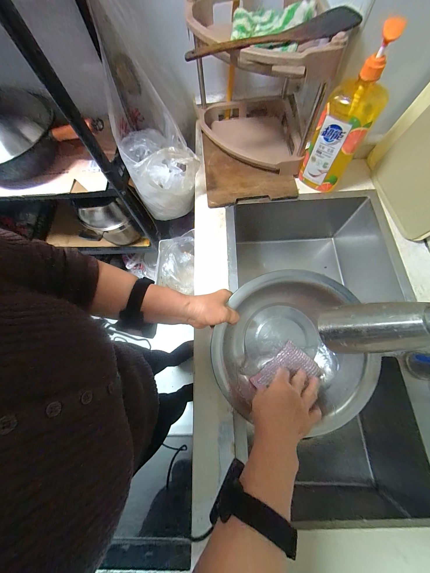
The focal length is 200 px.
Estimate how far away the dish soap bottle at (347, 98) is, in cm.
45.3
